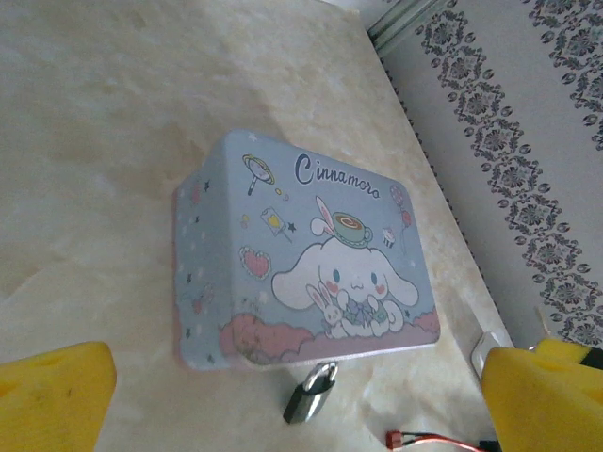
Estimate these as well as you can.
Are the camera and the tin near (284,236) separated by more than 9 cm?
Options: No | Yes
Yes
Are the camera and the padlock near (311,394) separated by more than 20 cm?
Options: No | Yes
Yes
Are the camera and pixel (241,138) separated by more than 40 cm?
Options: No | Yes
No
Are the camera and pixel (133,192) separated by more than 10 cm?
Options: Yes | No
Yes
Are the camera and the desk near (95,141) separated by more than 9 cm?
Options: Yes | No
Yes
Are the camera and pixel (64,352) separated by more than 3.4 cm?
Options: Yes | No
Yes
